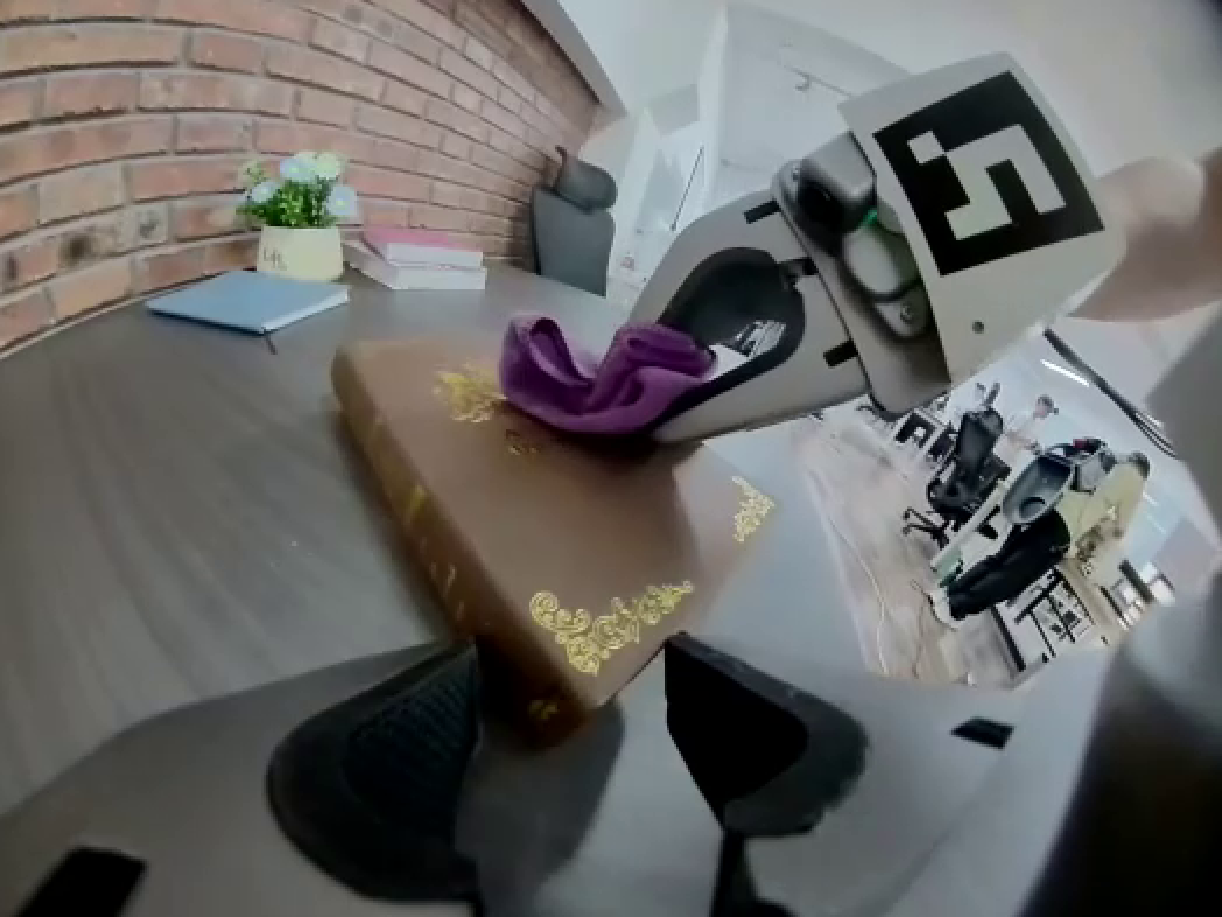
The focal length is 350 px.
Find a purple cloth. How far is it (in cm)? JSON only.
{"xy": [619, 395], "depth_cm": 14.6}
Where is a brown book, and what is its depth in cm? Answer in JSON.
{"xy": [563, 551], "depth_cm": 11.6}
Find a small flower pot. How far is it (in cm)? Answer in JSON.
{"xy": [308, 253], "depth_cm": 36.4}
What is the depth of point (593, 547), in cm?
12.5
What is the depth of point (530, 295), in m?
0.612
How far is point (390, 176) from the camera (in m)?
0.534
